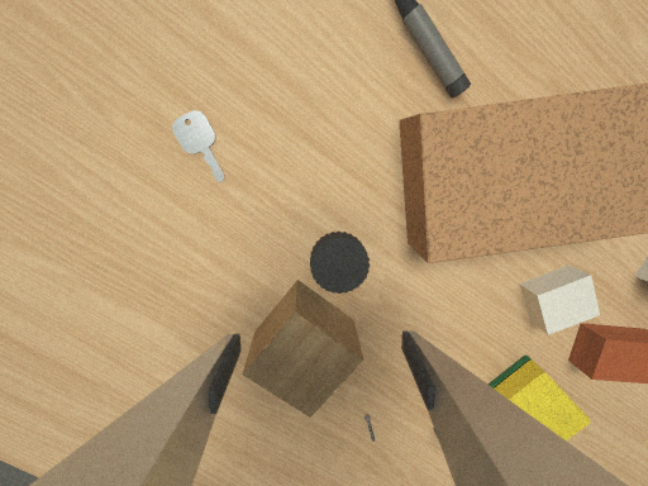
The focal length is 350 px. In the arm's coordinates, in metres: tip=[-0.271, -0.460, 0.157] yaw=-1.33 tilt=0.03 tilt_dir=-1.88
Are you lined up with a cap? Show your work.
Cap: pixel (339, 262)
Spot straight below the gripper: (316, 260)
Gap right in the image ~ 0.016 m
Gap up in the image ~ -0.002 m
Image right, in the arm's axes = (cos(yaw), sin(yaw)) = (cos(-1.33), sin(-1.33)) = (0.238, -0.971)
Image up, in the arm's axes = (-sin(yaw), cos(yaw)) = (0.971, 0.238)
Move = gap right * image right + gap up * image up = 0.016 * (0.238, -0.971) + (-0.002) * (0.971, 0.238) = (0.002, -0.016) m
New position = tip + move = (-0.271, -0.460) + (0.002, -0.016) = (-0.269, -0.476) m
Distance to move = sqrt(0.002**2 + (-0.016)**2) = 0.016 m
Lined up (within 0.02 m)? 0.016 < 0.02, so yes
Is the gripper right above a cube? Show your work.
Cube: pixel (304, 349)
Spot straight below the gripper: (316, 260)
Gap right in the image ~ -0.009 m
Gap up in the image ~ -0.044 m
Image right, in the arm's axes = (cos(yaw), sin(yaw)) = (cos(-1.33), sin(-1.33)) = (0.238, -0.971)
Image up, in the arm's axes = (-sin(yaw), cos(yaw)) = (0.971, 0.238)
Move = gap right * image right + gap up * image up = -0.009 * (0.238, -0.971) + (-0.044) * (0.971, 0.238) = (-0.045, -0.002) m
New position = tip + move = (-0.271, -0.460) + (-0.045, -0.002) = (-0.316, -0.462) m
Distance to move = sqrt((-0.045)**2 + (-0.002)**2) = 0.045 m
Lined up (within 0.02 m)? 0.045 >= 0.02, so no
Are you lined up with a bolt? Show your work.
Bolt: pixel (370, 427)
Spot straight below the gripper: (316, 260)
Gap right in the image ~ 0.042 m
Gap up in the image ~ -0.149 m
Image right, in the arm's axes = (cos(yaw), sin(yaw)) = (cos(-1.33), sin(-1.33)) = (0.238, -0.971)
Image up, in the arm's axes = (-sin(yaw), cos(yaw)) = (0.971, 0.238)
Move = gap right * image right + gap up * image up = 0.042 * (0.238, -0.971) + (-0.149) * (0.971, 0.238) = (-0.135, -0.076) m
New position = tip + move = (-0.271, -0.460) + (-0.135, -0.076) = (-0.406, -0.536) m
Distance to move = sqrt((-0.135)**2 + (-0.076)**2) = 0.155 m
Lined up (within 0.02 m)? 0.155 >= 0.02, so no
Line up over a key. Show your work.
Key: pixel (198, 138)
Spot straight below the gripper: (316, 260)
Gap right in the image ~ -0.073 m
Gap up in the image ~ 0.079 m
Image right, in the arm's axes = (cos(yaw), sin(yaw)) = (cos(-1.33), sin(-1.33)) = (0.238, -0.971)
Image up, in the arm's axes = (-sin(yaw), cos(yaw)) = (0.971, 0.238)
Move = gap right * image right + gap up * image up = -0.073 * (0.238, -0.971) + 0.079 * (0.971, 0.238) = (0.059, 0.090) m
New position = tip + move = (-0.271, -0.460) + (0.059, 0.090) = (-0.212, -0.370) m
Distance to move = sqrt(0.059**2 + 0.090**2) = 0.108 m
Lined up before moving (within 0.02 m)? 0.108 >= 0.02, so no
